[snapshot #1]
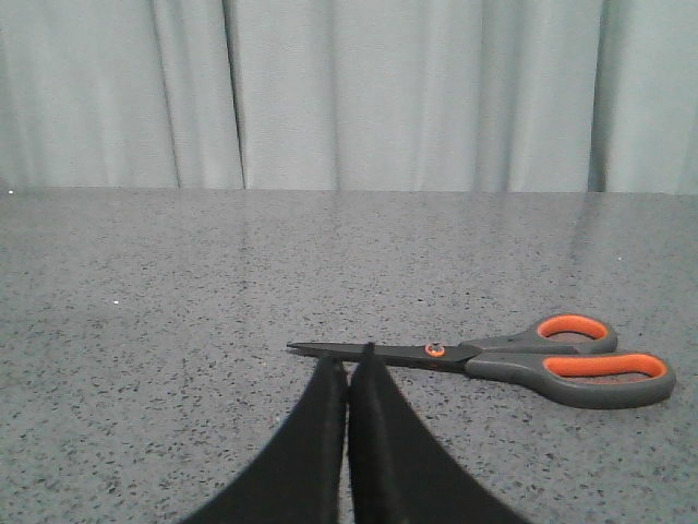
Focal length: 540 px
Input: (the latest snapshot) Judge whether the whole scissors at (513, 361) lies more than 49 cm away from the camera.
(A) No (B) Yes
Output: (A) No
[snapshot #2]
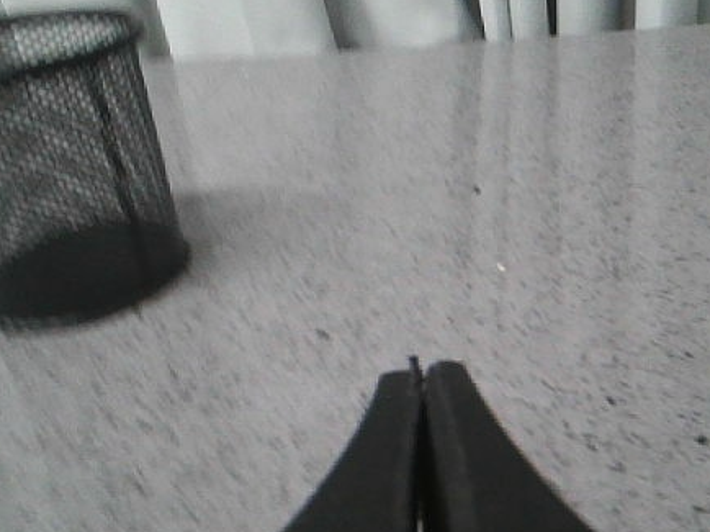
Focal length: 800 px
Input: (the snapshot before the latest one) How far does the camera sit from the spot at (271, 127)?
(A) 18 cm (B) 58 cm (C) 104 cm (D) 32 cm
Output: (B) 58 cm
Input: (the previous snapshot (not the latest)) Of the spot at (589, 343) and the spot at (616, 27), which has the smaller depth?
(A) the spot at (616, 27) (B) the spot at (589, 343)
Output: (B) the spot at (589, 343)
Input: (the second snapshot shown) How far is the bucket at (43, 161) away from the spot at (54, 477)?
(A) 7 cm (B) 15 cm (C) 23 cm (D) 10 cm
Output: (D) 10 cm
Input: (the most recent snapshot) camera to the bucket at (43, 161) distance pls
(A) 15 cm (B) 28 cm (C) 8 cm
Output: (B) 28 cm
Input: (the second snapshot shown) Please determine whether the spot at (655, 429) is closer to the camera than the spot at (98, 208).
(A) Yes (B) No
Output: (A) Yes
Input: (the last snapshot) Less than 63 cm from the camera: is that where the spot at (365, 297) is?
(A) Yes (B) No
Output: (A) Yes
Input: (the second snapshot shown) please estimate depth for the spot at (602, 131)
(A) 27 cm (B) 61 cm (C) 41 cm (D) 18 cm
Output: (C) 41 cm
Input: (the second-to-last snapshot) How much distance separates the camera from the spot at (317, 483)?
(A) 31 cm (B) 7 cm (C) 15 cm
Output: (B) 7 cm
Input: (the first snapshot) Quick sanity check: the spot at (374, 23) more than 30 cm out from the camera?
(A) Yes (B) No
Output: (A) Yes
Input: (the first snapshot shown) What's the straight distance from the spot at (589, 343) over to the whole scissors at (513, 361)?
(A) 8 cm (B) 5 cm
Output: (B) 5 cm
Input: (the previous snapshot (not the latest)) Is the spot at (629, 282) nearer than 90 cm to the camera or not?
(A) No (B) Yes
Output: (B) Yes
